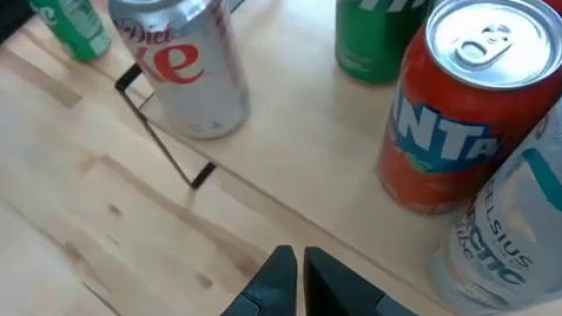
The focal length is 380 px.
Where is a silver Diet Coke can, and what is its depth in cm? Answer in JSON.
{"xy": [171, 22], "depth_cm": 19.6}
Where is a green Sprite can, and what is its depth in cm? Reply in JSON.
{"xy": [378, 15], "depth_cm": 23.6}
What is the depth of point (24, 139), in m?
0.515
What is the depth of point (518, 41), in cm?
15.2
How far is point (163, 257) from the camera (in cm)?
42.1
